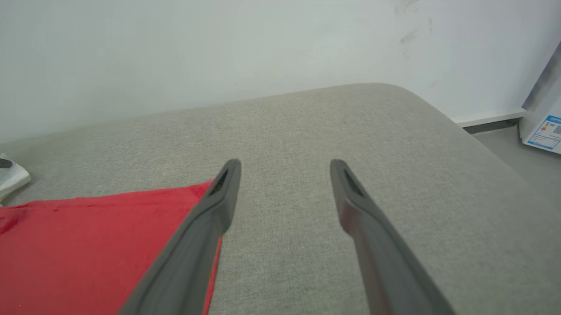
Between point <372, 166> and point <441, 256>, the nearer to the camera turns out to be point <441, 256>.
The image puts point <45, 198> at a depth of 10.4 inches.
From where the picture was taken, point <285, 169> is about 10.2 inches away.
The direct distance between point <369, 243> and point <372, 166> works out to 8.0 inches.
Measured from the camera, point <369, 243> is 2.7 inches away.
